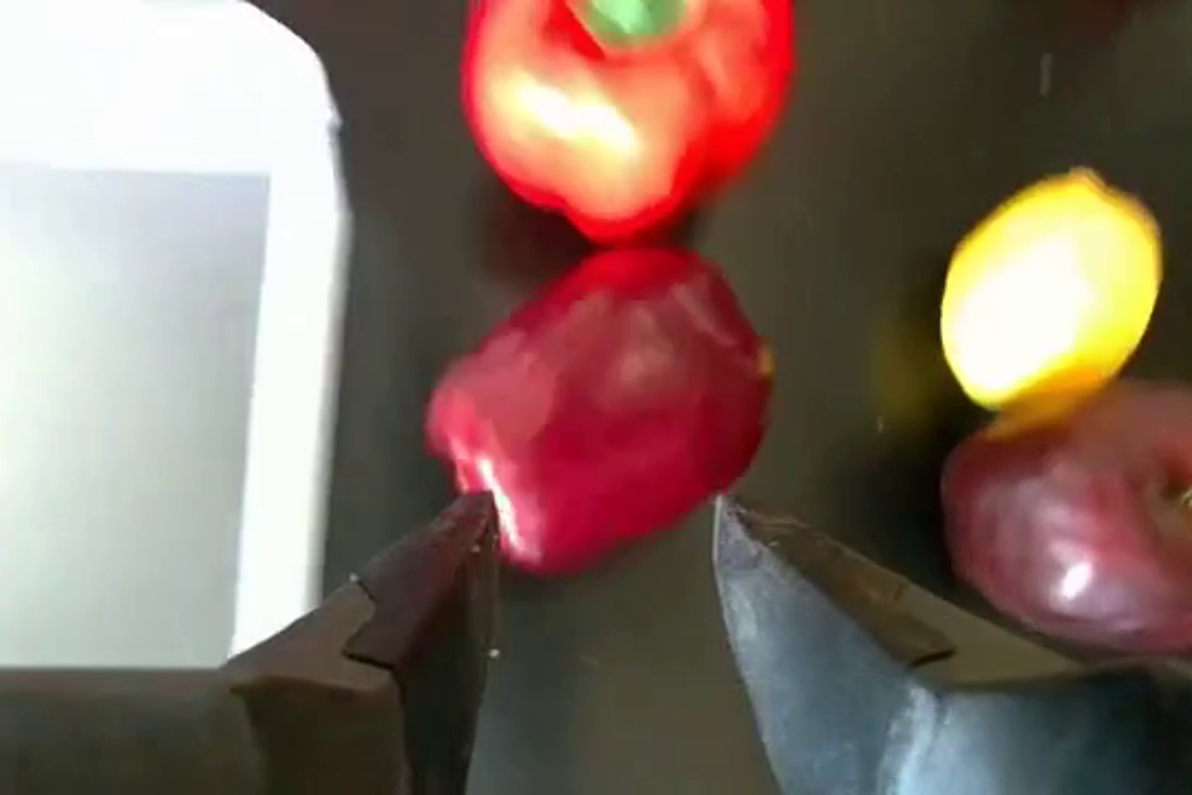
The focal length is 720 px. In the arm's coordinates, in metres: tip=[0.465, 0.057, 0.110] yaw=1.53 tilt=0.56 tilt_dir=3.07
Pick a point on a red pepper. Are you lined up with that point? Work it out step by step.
Red pepper: at (597, 418)
Where the gripper would land: (591, 538)
Offset right in the picture ≈ 0.001 m
Offset up in the picture ≈ 0.027 m
Picture right, in the arm's axes = (cos(yaw), sin(yaw)) = (cos(1.53), sin(1.53)) = (0.041, 0.999)
Picture up, in the arm's axes = (-sin(yaw), cos(yaw)) = (-0.999, 0.041)
Move = offset right × picture right + offset up × picture up = 0.001 × (0.041, 0.999) + 0.027 × (-0.999, 0.041) = (-0.027, 0.002) m
Target = tip + move = (0.465, 0.057) + (-0.027, 0.002) = (0.438, 0.059) m
Distance to move = √((-0.027)² + 0.002²) = 0.027 m
Lined up (within 0.02 m)? 0.027 ≥ 0.02, so no
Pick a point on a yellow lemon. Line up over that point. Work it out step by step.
Yellow lemon: at (1058, 268)
Where the gripper would land: (591, 538)
Offset right in the picture ≈ 0.127 m
Offset up in the picture ≈ 0.070 m
Picture right, in the arm's axes = (cos(yaw), sin(yaw)) = (cos(1.53), sin(1.53)) = (0.041, 0.999)
Picture up, in the arm's axes = (-sin(yaw), cos(yaw)) = (-0.999, 0.041)
Move = offset right × picture right + offset up × picture up = 0.127 × (0.041, 0.999) + 0.070 × (-0.999, 0.041) = (-0.065, 0.130) m
Target = tip + move = (0.465, 0.057) + (-0.065, 0.130) = (0.400, 0.187) m
Distance to move = √((-0.065)² + 0.130²) = 0.145 m
Already lined up (within 0.02 m)? 0.145 ≥ 0.02, so no
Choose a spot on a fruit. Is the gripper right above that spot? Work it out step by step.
Fruit: at (1098, 500)
Where the gripper would land: (591, 538)
Offset right in the picture ≈ 0.113 m
Offset up in the picture ≈ 0.007 m
Picture right, in the arm's axes = (cos(yaw), sin(yaw)) = (cos(1.53), sin(1.53)) = (0.041, 0.999)
Picture up, in the arm's axes = (-sin(yaw), cos(yaw)) = (-0.999, 0.041)
Move = offset right × picture right + offset up × picture up = 0.113 × (0.041, 0.999) + 0.007 × (-0.999, 0.041) = (-0.002, 0.113) m
Target = tip + move = (0.465, 0.057) + (-0.002, 0.113) = (0.463, 0.170) m
Distance to move = √((-0.002)² + 0.113²) = 0.113 m
Lined up (within 0.02 m)? 0.113 ≥ 0.02, so no
